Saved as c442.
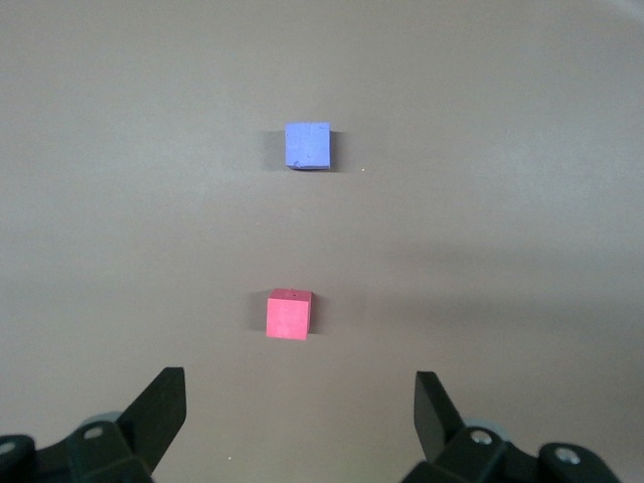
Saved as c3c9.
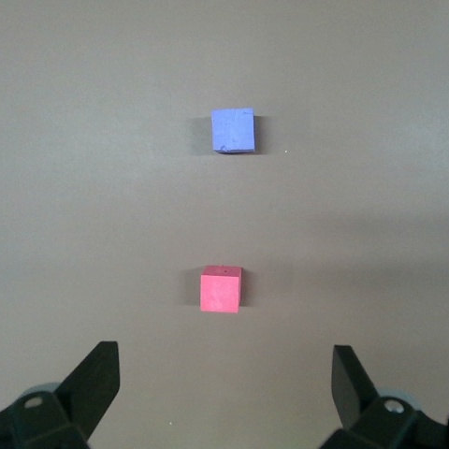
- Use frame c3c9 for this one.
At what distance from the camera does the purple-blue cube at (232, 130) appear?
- 53.1 cm
